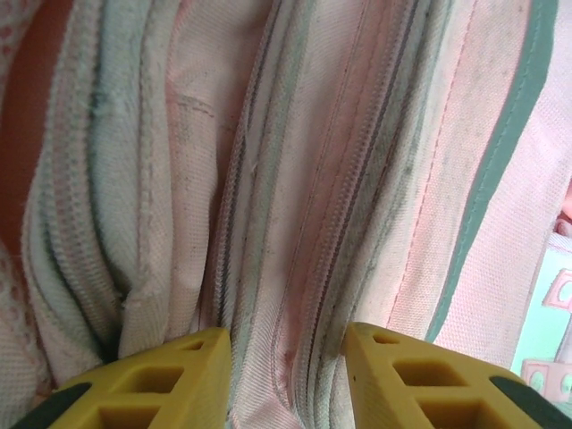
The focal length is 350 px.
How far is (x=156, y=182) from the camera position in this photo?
6.9 centimetres

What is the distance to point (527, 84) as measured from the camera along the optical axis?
11.7 centimetres

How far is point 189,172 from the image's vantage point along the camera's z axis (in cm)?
7.7

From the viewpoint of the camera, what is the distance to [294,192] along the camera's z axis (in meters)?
0.09

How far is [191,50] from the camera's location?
0.242 feet

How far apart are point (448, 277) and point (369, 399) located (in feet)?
0.20

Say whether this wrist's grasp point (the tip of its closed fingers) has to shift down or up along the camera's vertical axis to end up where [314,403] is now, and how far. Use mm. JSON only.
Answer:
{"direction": "down", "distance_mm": 20}

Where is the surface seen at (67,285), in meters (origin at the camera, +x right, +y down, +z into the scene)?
(-0.042, 0.014, 0.068)

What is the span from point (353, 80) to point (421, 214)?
4.8cm

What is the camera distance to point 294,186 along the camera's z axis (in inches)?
3.47

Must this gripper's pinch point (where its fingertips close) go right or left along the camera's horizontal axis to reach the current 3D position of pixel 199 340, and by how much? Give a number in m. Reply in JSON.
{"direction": "left", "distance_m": 0.020}

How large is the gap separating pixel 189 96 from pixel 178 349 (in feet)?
0.18

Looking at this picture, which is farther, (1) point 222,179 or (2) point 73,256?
(1) point 222,179

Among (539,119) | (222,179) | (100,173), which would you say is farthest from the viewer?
(539,119)

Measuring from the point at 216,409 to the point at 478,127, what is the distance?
0.373 feet

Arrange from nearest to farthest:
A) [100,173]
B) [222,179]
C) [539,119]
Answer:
[100,173] < [222,179] < [539,119]

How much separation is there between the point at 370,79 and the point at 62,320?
0.279 ft

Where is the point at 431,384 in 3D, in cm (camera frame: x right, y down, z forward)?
(3.1, 3.6, 7.3)

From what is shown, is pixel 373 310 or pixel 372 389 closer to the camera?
pixel 372 389

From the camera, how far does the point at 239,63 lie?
8.1 cm

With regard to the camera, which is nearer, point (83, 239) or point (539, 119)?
point (83, 239)

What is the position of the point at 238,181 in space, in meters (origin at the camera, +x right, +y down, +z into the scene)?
(-0.010, -0.007, 0.082)

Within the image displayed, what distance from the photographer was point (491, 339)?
0.524 feet

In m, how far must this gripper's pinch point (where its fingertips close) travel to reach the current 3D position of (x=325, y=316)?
0.01

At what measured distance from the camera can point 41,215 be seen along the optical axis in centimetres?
6.2

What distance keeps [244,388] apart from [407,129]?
0.08 metres

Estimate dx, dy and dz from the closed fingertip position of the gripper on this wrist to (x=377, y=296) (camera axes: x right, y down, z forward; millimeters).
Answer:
(27, -10, 7)
